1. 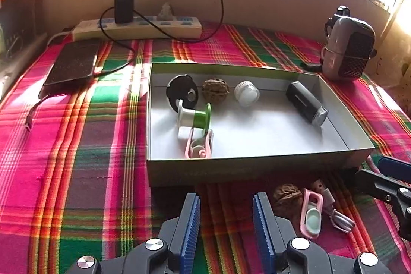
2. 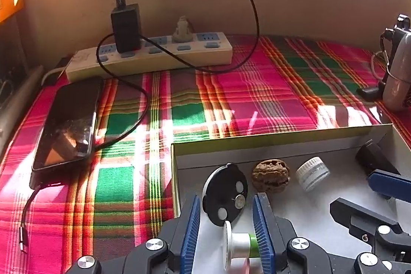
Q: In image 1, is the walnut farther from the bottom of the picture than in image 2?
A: Yes
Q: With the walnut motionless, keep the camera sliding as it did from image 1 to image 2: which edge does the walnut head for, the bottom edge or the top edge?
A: The bottom edge
